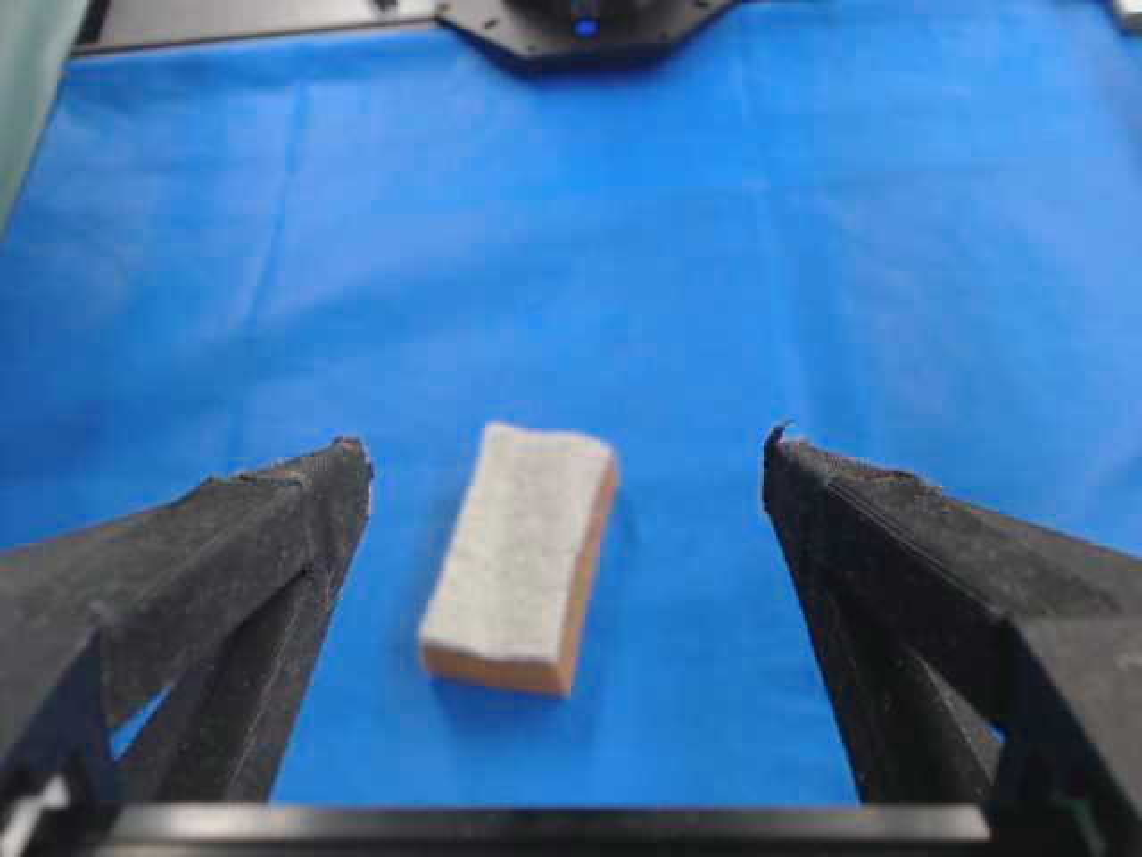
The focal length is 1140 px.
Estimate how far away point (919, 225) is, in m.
0.581
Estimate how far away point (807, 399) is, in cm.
51.7
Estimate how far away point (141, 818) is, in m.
0.099
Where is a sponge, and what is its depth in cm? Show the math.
Location: (521, 556)
Opposite edges: (489, 687), (546, 432)
Span in the image = sqrt((546 - 489)**2 + (687 - 432)**2) = 261 px
True span ~ 10.9 cm
Depth = focal length * true span / span in the image = 1140 * 10.9 / 261 = 47.6 cm
